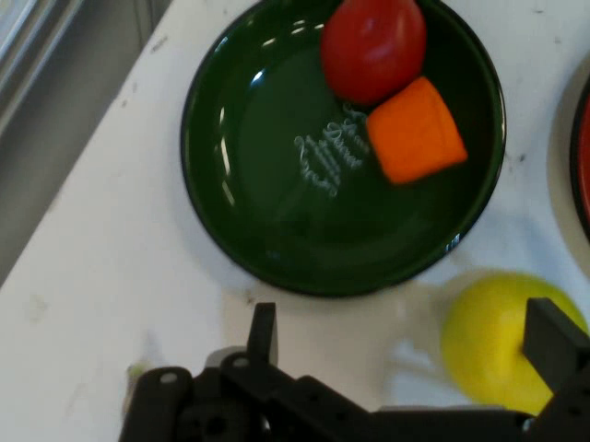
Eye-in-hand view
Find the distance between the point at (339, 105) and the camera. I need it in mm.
415 millimeters or so.

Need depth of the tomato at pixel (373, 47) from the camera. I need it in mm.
That's 347 millimeters.

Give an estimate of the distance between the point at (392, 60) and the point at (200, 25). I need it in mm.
Estimated: 180 millimeters.

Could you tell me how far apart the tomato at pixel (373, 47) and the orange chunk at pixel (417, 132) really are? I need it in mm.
Roughly 59 millimeters.

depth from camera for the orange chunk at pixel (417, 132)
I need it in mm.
Maybe 348 millimeters.

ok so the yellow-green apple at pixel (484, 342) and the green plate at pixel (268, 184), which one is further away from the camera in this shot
The green plate, by depth.

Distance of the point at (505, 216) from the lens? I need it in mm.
It's roughly 383 millimeters from the lens.

